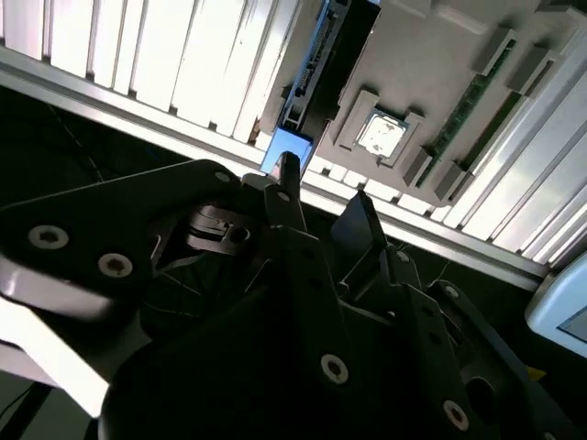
Query: The spot at (37,317) or the spot at (476,112), farther from camera?
Result: Farther: the spot at (476,112)
Query: Which of the spot at (281,235) and the spot at (83,296) is at the front, depth-wise?
Result: The closer one is the spot at (83,296).
Query: Which is closest to the camera between the spot at (496,216) and the spot at (242,28)?
Result: That would be the spot at (242,28).
